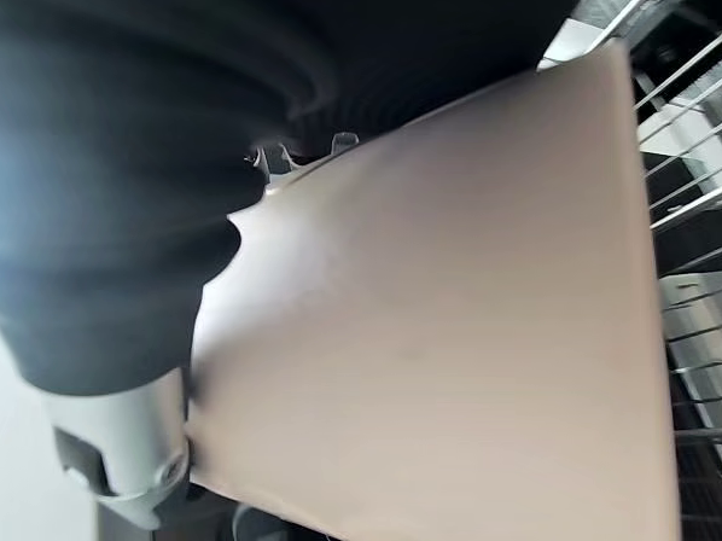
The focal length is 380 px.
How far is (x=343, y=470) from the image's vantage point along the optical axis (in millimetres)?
74

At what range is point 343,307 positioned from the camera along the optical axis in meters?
0.079

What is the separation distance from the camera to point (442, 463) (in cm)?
6.8

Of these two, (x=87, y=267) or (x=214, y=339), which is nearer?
(x=87, y=267)

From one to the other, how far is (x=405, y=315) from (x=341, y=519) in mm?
40

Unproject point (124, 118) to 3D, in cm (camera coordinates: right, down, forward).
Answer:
(-2.4, -1.6, 3.9)

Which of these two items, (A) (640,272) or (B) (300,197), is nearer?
(A) (640,272)

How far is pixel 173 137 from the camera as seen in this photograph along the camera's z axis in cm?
4.2

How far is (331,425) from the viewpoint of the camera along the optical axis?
0.076 metres

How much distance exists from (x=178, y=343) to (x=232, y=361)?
27 mm

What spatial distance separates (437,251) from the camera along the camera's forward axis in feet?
0.244

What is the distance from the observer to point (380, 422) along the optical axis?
0.243 ft

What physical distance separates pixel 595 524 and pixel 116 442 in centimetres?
7.5

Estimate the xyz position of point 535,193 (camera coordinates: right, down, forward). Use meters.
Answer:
(0.030, -0.013, 0.067)

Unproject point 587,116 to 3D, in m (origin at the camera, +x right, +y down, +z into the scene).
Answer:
(0.037, -0.025, 0.066)

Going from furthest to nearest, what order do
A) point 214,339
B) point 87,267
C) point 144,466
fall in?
point 214,339 → point 144,466 → point 87,267

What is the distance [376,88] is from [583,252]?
1.68 inches

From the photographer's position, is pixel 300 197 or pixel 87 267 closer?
pixel 87 267

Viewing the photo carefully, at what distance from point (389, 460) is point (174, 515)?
48 mm

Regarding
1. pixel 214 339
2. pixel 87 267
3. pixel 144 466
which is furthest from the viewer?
pixel 214 339

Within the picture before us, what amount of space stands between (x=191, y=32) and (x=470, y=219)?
0.171 feet

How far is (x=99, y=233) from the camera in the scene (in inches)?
1.66

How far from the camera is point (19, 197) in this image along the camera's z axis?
3.9 centimetres
